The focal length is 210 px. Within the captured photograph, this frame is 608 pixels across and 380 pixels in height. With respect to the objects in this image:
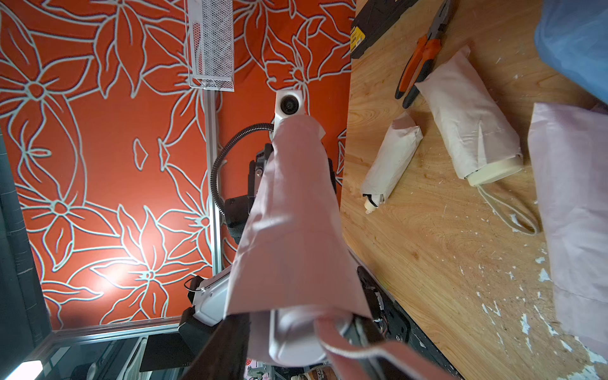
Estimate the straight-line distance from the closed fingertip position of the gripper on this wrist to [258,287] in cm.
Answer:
2.4

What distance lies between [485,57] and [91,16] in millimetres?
830

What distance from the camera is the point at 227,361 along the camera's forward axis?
63 millimetres

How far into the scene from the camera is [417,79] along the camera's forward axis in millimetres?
369

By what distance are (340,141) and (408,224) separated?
0.393m

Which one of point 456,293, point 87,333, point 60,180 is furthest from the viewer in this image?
point 87,333

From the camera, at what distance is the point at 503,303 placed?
0.264m

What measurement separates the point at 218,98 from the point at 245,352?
0.661m

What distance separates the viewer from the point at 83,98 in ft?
1.817

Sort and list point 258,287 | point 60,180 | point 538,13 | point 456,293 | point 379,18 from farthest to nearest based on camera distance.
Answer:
point 60,180
point 379,18
point 456,293
point 538,13
point 258,287

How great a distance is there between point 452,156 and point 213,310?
1.405 feet

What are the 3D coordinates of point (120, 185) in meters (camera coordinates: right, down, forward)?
(-0.511, 0.000, 0.615)

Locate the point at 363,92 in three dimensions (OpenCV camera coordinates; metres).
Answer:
(0.175, -0.229, 0.562)

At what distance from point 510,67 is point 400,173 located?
0.206m

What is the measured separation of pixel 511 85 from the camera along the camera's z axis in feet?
0.824

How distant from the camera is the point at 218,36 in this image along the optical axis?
0.562 metres

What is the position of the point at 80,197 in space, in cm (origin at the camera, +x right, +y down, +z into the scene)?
(-60.9, 3.2, 59.8)

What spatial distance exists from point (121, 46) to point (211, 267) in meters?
0.644

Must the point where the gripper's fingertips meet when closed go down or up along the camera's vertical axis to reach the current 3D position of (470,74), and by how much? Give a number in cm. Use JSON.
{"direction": "up", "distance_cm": 18.3}

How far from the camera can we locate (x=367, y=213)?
0.547 meters

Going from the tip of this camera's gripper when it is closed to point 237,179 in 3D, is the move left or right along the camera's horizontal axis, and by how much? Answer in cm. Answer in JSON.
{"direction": "left", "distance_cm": 19.6}

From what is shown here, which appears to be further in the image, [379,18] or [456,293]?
[379,18]

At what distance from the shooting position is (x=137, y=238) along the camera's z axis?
25.86 inches

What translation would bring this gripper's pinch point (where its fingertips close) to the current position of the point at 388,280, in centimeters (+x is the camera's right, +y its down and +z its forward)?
(20.4, 14.9, 38.6)

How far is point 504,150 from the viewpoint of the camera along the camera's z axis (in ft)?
0.757

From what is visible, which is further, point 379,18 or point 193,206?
point 193,206

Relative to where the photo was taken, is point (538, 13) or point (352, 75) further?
point (352, 75)
